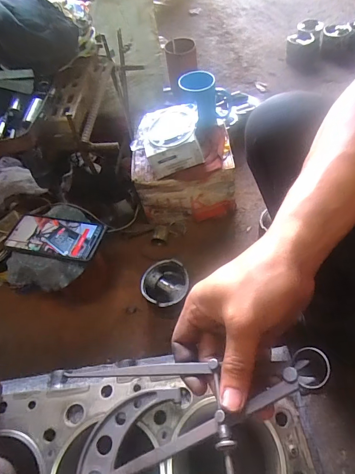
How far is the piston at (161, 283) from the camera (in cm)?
68.2
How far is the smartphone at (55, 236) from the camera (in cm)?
57.9
